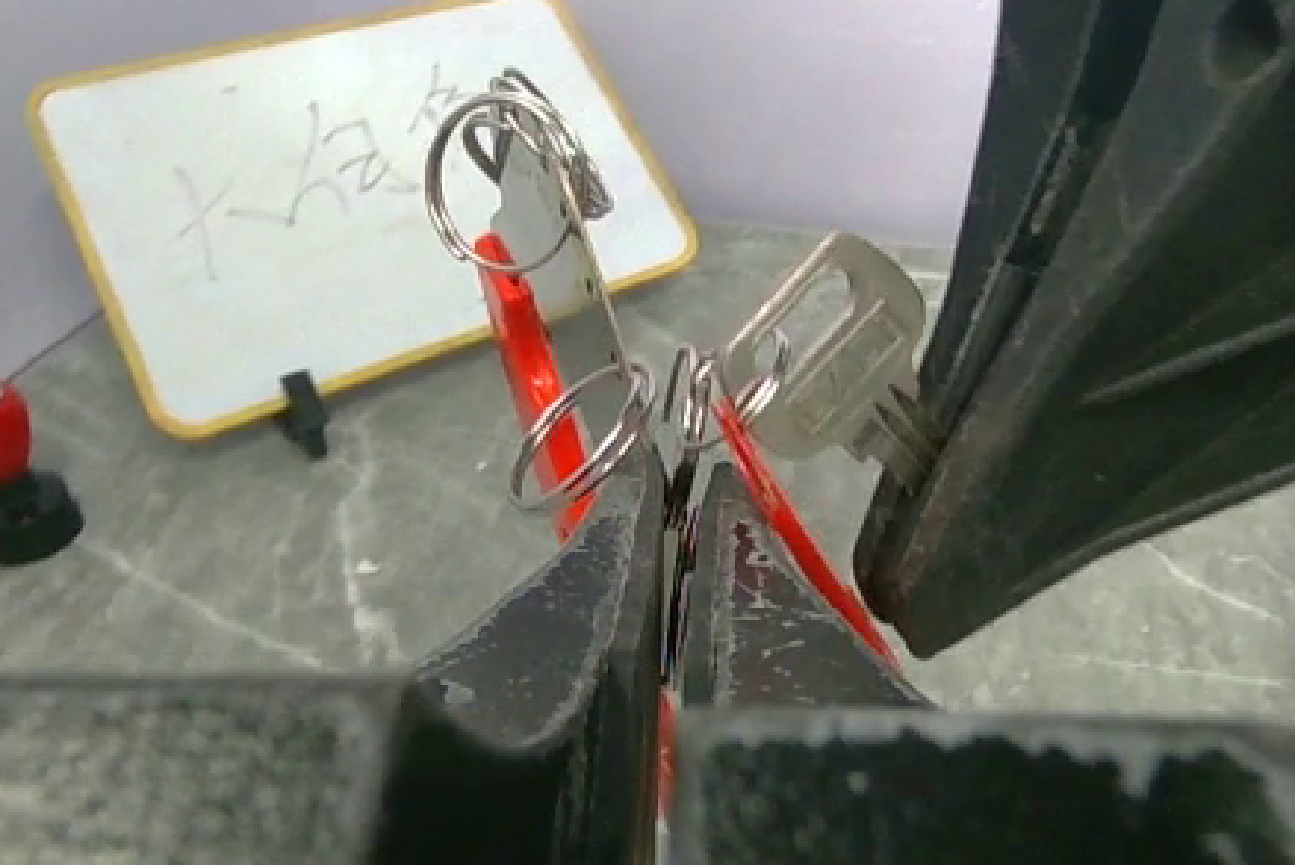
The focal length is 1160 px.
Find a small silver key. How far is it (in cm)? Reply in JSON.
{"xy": [848, 391], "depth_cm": 14.3}
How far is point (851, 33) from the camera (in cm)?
72.4
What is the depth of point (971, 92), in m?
0.724
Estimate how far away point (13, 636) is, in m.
0.463
